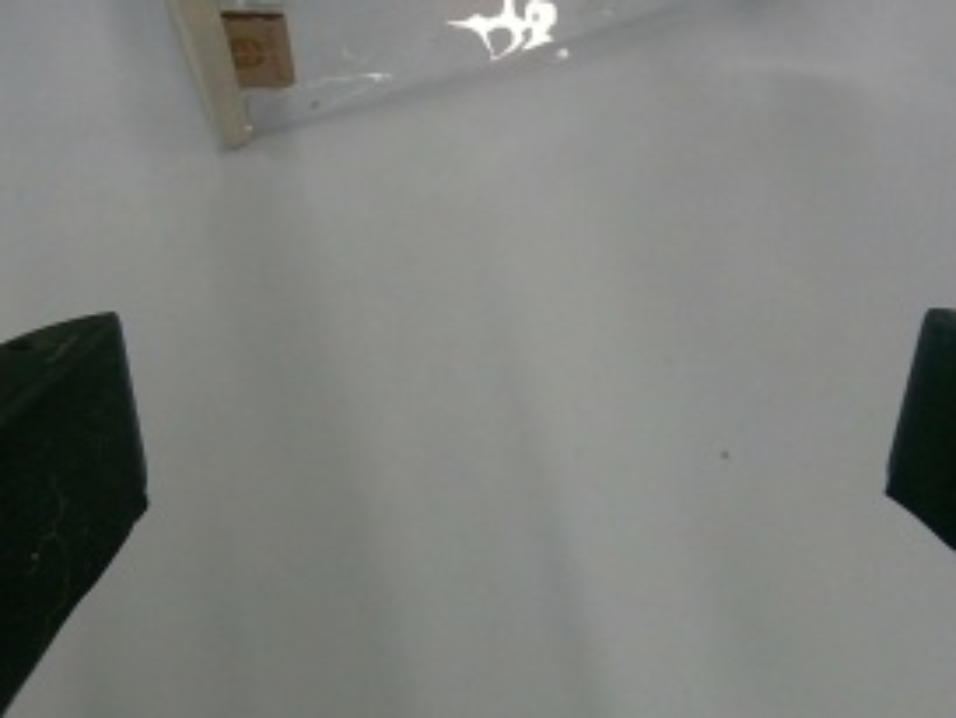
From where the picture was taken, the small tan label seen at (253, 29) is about 21 centimetres away.
